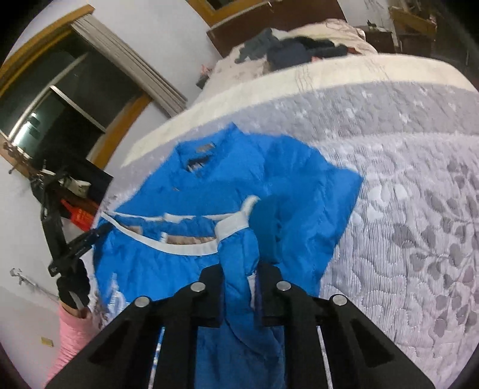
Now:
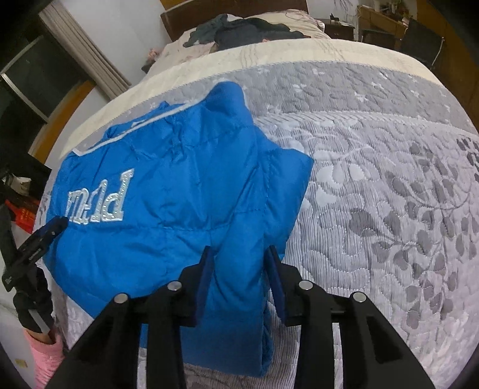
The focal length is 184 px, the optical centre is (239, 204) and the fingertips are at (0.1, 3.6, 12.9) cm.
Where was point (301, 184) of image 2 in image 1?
[352, 197]
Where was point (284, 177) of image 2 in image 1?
[339, 190]
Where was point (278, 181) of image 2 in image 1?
[334, 193]
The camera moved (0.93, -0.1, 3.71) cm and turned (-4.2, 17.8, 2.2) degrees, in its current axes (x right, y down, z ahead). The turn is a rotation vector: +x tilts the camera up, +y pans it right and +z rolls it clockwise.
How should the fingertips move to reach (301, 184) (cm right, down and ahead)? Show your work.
Match in image 1: (352, 197)
Lens distortion: too large to triangulate
Depth by eye ≈ 12.8 cm
Right of the camera ≈ 4.5 cm
Down from the camera ≈ -1.5 cm
From the fingertips = (right, down, depth) − fingertips = (4.5, -1.5, 12.8) − (0.1, 3.6, 12.9) = (4.4, -5.1, -0.1) cm
Between the fingers? no
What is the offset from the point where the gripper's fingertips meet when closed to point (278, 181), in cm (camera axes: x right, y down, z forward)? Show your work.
Match in image 1: (334, 193)
Lens distortion: too large to triangulate
Depth by eye ≈ 12.2 cm
Right of the camera = (x − centre x) × depth ÷ focal length = (278 − 239) × 12.2 ÷ 184 = 2.6 cm
Down from the camera = (y − centre y) × depth ÷ focal length = (181 − 204) × 12.2 ÷ 184 = -1.5 cm
From the fingertips = (right, down, depth) − fingertips = (2.6, -1.5, 12.2) − (0.1, 3.6, 12.9) = (2.5, -5.1, -0.7) cm
Between the fingers? no
